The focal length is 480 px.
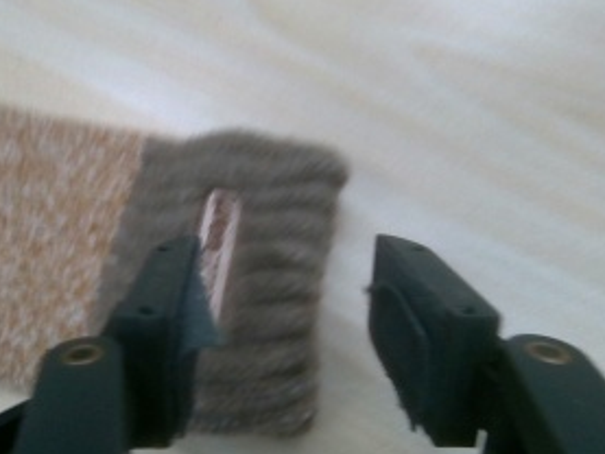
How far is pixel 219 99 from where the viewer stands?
0.167m

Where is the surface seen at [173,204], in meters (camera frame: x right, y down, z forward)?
(-0.040, -0.007, 0.145)

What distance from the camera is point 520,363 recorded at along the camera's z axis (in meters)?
0.068

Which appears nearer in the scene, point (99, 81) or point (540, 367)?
point (540, 367)

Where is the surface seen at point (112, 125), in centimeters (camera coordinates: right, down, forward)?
(-6.8, -3.7, 16.4)

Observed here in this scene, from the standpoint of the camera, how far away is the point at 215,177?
5.84 inches

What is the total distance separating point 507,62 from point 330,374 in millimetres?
118

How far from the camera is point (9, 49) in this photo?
0.577 ft

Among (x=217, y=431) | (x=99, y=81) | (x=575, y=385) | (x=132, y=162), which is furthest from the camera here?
(x=99, y=81)

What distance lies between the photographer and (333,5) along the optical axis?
178 mm

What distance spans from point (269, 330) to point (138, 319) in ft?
0.236

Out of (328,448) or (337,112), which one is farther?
(337,112)

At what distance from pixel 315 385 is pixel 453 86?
10.7cm

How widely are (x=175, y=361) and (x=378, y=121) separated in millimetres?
116

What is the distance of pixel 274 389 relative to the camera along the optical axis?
0.132m

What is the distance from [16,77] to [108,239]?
8.5 centimetres

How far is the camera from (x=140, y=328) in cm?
6.8

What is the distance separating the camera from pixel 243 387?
13.2 centimetres

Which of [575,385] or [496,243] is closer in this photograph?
[575,385]

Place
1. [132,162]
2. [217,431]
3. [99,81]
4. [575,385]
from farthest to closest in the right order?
1. [99,81]
2. [132,162]
3. [217,431]
4. [575,385]

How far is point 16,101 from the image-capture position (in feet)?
0.552

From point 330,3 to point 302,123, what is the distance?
1.98 inches

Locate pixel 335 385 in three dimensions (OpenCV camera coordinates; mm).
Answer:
(9, 45, 136)
